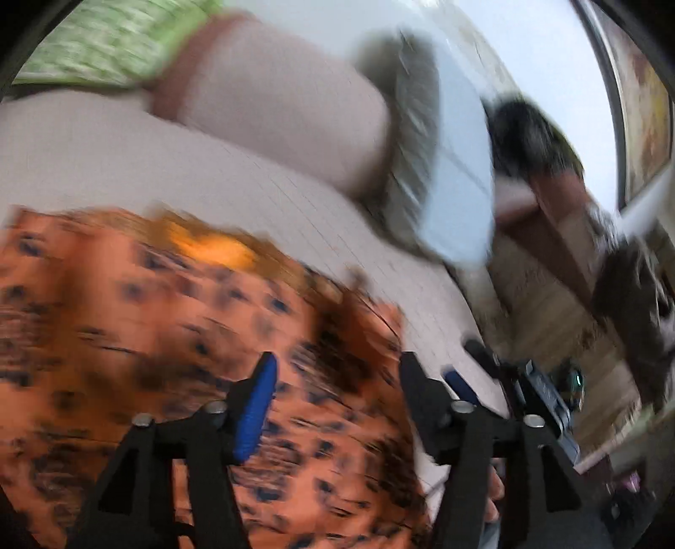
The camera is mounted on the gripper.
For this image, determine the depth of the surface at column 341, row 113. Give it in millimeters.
around 418 millimeters
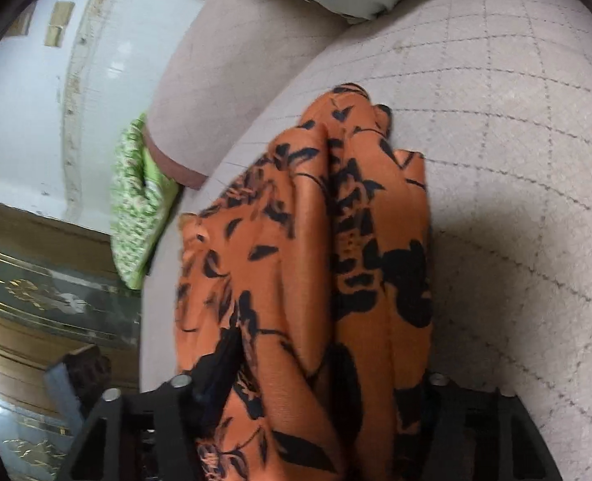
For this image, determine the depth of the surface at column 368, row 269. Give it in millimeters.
around 83 millimeters
